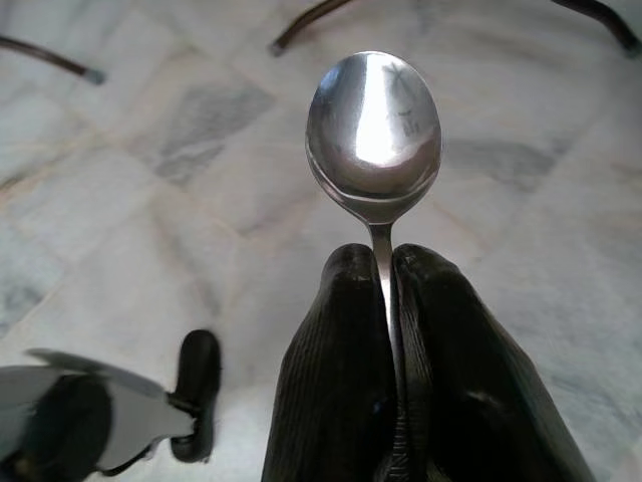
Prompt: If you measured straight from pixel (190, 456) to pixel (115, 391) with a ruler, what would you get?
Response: 26.5 centimeters.

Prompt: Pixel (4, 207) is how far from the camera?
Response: 81.5 centimeters.

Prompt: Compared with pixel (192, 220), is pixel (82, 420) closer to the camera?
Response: Yes.

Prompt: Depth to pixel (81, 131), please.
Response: 83.7 centimeters.

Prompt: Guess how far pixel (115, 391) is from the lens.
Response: 36.4 centimeters.

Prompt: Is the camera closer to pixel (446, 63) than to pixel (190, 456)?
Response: No.

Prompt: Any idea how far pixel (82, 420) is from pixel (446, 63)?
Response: 85.3 centimeters.

